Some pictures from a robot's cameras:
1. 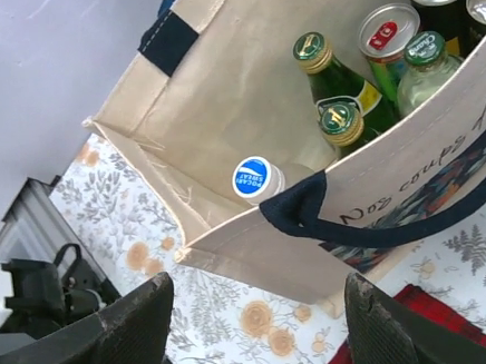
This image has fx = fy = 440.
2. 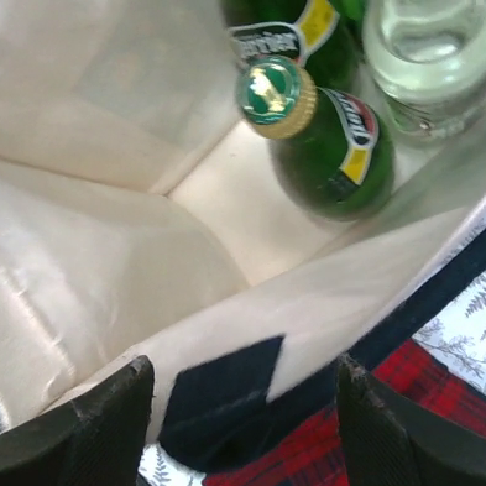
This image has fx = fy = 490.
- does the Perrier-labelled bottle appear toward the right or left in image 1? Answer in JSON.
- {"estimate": "right"}
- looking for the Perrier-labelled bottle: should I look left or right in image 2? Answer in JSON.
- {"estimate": "right"}
